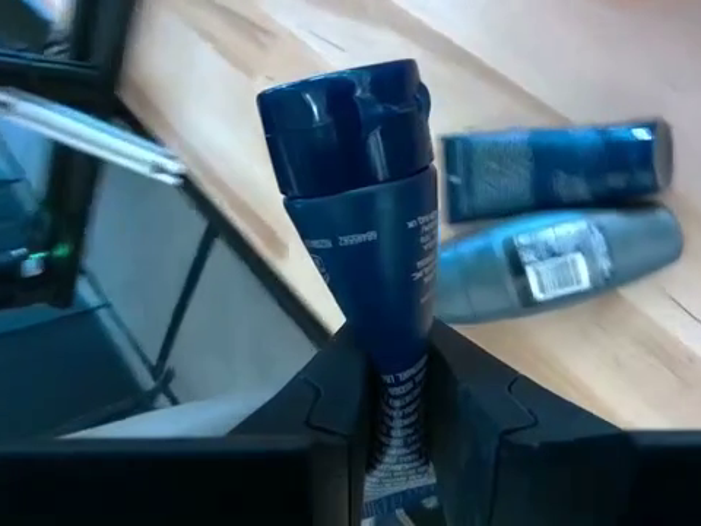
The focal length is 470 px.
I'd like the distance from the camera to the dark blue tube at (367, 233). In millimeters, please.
I'd estimate 78 mm.
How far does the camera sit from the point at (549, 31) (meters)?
I'd say 0.208 m.
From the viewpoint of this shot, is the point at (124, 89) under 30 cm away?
no
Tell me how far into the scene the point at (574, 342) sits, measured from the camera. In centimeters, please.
Looks like 22.6 cm.
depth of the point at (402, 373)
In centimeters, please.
The camera is 8.5 cm from the point at (402, 373).
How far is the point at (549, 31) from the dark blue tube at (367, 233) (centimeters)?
Straight line: 18.4 cm.
